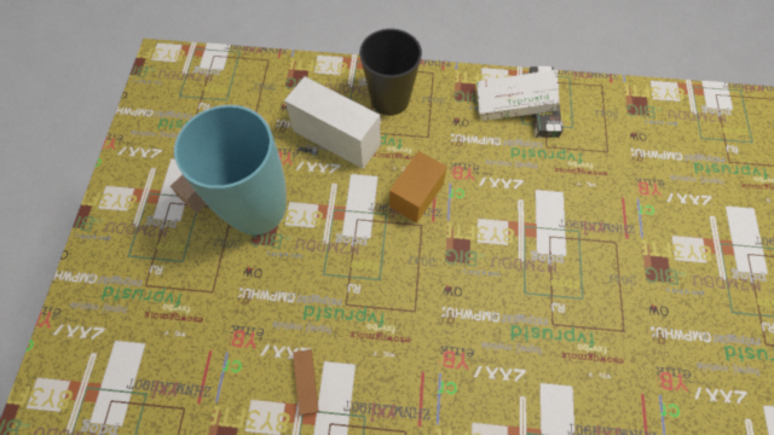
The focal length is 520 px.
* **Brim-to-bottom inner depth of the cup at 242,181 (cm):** 14.2 centimetres
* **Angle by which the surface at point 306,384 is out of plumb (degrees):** 90 deg
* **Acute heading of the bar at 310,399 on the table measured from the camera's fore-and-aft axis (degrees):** 10 deg
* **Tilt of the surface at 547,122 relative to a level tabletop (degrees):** 0 deg
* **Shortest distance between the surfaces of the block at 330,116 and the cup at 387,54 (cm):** 3.4 centimetres
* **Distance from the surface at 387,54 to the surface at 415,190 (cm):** 19.5 centimetres
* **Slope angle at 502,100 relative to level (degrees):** 14 deg
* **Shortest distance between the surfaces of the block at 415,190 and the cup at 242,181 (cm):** 11.9 centimetres
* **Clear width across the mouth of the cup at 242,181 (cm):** 9.0 centimetres
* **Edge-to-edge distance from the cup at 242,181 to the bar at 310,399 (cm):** 14.5 centimetres
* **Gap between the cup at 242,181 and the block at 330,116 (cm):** 7.1 centimetres
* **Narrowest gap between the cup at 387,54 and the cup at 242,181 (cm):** 14.8 centimetres
